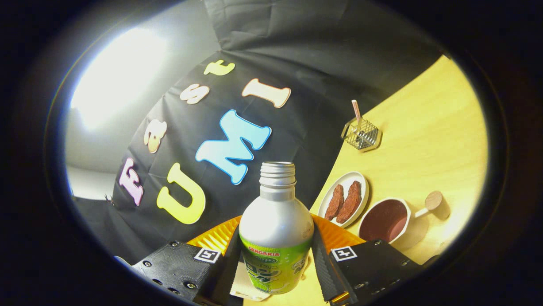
* **the surface at (335, 152) depth from viewpoint:** 0.669 m.
* **the surface at (298, 123) depth from viewpoint:** 0.714 m.
* **the surface at (175, 158) depth from viewpoint:** 0.666 m.
* **the surface at (305, 213) depth from viewpoint:** 0.103 m.
* **the surface at (383, 155) depth from viewpoint:** 0.320 m.
